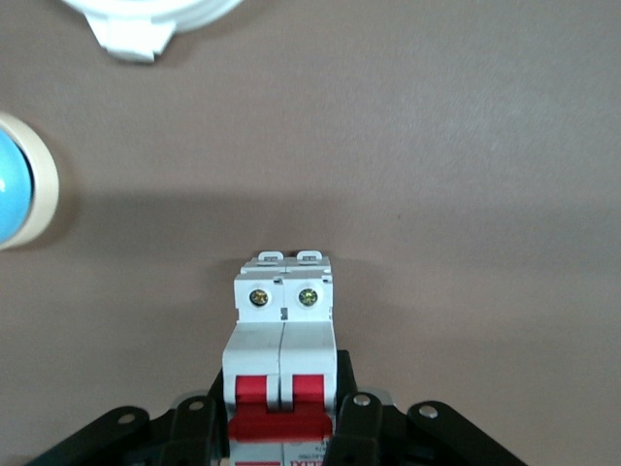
What depth would a depth sensor at the camera report for the spot at pixel (x=31, y=190) in centimeters? A rough figure will do.
Approximately 16 centimetres
Depth of the spot at pixel (x=500, y=244) minus depth of the circuit breaker at (x=282, y=340) in centimeters? A rough figure will do.
Approximately 5 centimetres
For the log: distance between the circuit breaker at (x=282, y=340) and the spot at pixel (x=557, y=272) in centimeters? A rough figure will do.
Approximately 14 centimetres
Checking: how far is the spot at pixel (x=500, y=244) from the spot at pixel (x=156, y=146) in centimeters? A rough figure will do.
Approximately 17 centimetres
